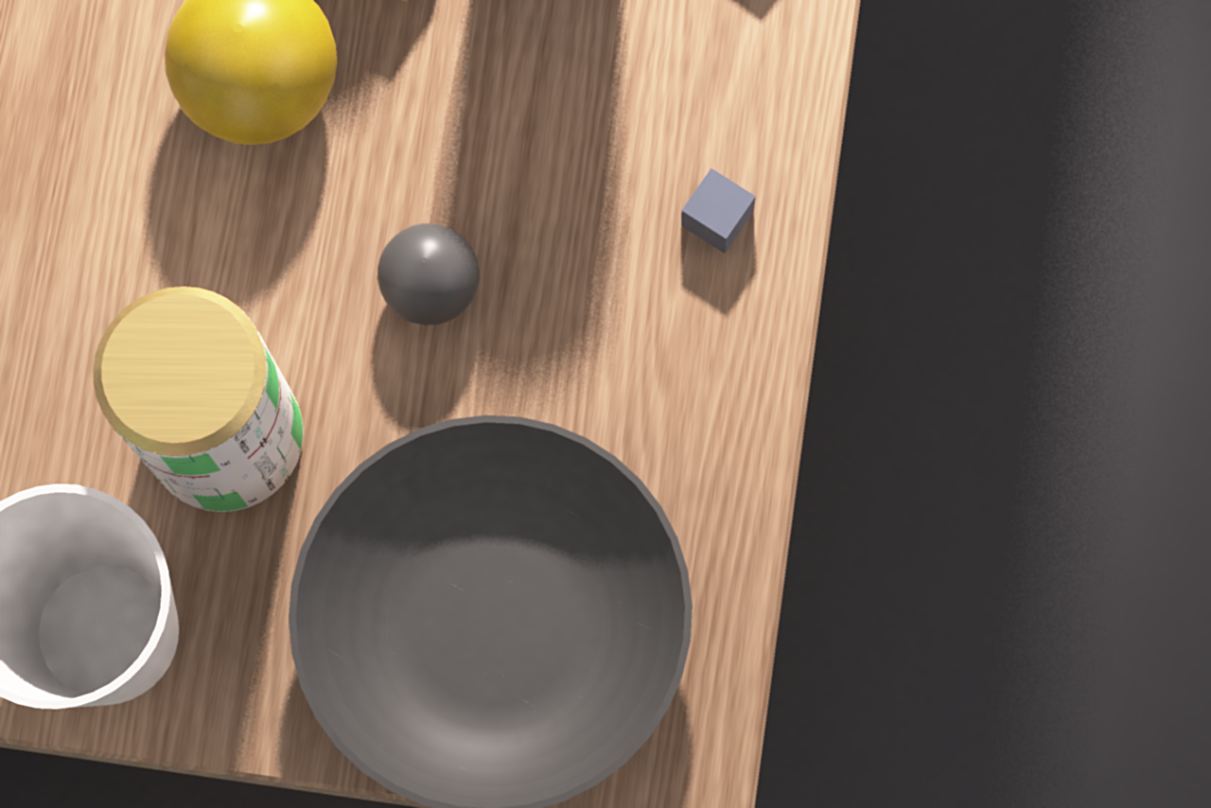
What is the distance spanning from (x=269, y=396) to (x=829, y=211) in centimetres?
26.8

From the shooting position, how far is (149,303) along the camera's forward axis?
1051 millimetres

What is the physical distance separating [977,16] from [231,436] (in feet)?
4.019

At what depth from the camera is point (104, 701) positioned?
3.540 ft

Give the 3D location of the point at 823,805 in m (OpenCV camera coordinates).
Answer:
(0.159, 0.292, 2.011)

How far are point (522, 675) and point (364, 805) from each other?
91.2cm

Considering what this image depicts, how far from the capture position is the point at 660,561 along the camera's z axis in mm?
1123

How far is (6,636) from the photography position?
43.44 inches

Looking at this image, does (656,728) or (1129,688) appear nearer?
(656,728)

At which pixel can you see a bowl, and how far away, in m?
(490, 614), 1.141 m

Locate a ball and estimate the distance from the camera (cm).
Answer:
(250, 66), 112.8 cm

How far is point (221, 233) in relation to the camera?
1.184 meters

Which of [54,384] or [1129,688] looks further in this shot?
[1129,688]

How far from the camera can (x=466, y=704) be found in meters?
1.132

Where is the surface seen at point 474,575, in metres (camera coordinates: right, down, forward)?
(-0.054, 0.071, 1.144)

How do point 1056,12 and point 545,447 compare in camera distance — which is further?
point 1056,12

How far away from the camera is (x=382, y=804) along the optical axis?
2017 mm

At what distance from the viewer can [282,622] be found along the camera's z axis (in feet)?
3.758

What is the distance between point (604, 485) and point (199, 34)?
0.815 ft
